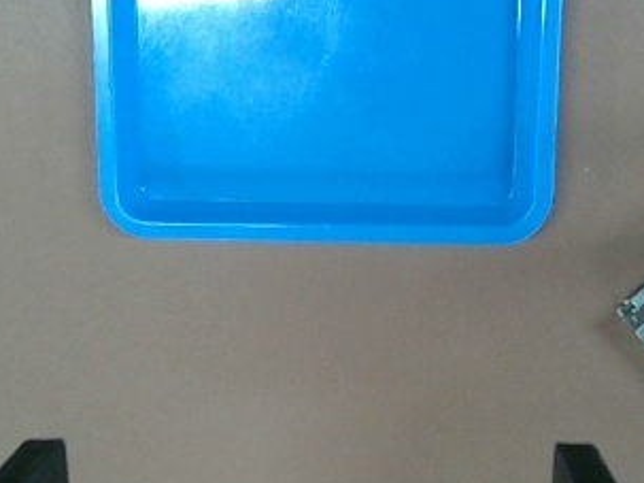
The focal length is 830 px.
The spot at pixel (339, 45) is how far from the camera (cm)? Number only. 60.5
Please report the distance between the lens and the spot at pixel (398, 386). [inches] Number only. 26.3
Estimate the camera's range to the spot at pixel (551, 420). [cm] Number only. 66.6
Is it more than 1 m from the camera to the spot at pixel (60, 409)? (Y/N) N
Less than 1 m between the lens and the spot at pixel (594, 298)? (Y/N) Y
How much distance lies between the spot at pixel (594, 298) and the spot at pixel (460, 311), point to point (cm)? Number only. 10.5
